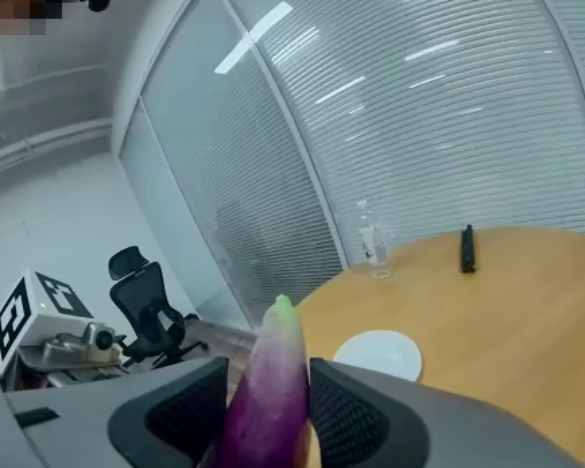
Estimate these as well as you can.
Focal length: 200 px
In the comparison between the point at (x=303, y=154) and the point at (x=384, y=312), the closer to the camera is the point at (x=384, y=312).
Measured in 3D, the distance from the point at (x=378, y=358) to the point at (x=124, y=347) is 1.82 m.
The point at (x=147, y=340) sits 1.19 m from the camera.
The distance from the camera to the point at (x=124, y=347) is 1.15 m.
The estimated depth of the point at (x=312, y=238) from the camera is 1.03 m.
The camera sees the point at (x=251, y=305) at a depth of 1.58 m.
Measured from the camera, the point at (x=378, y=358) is 0.31 m away.
